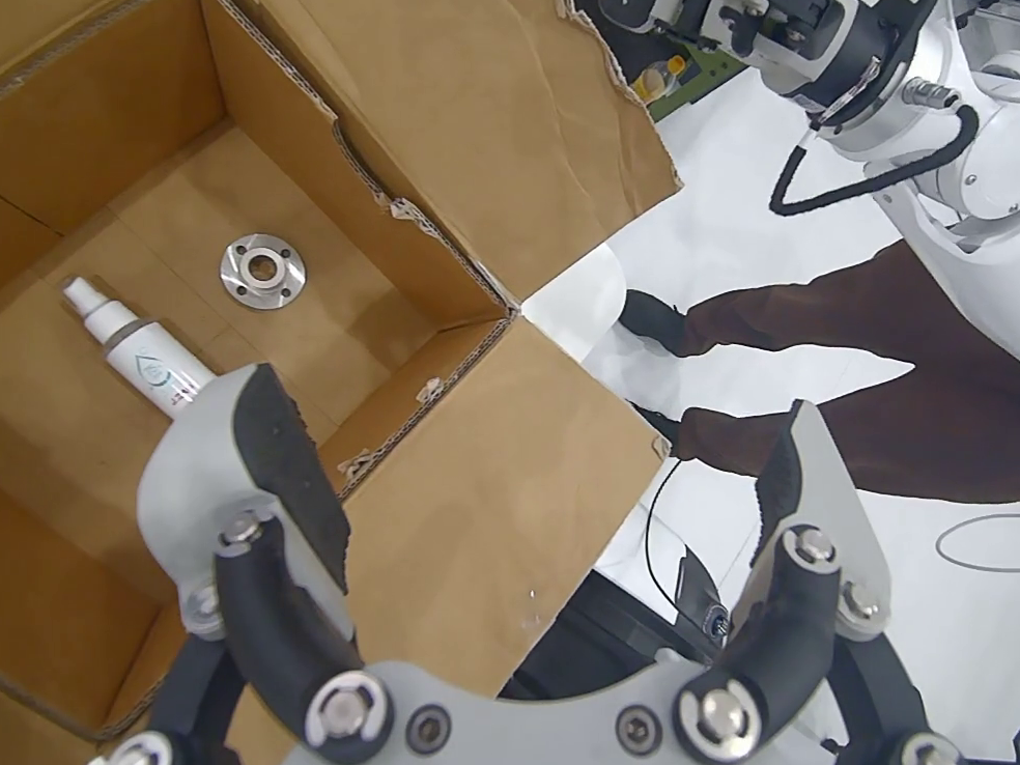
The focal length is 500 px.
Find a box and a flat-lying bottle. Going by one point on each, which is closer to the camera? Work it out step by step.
Box: at (412, 34), depth: about 23.9 cm
Flat-lying bottle: at (138, 351), depth: about 30.5 cm
Compare the depths: 23.9 < 30.5
Closer: box
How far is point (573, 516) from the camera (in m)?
0.27
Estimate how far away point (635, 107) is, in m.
0.24
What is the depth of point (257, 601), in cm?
7.6
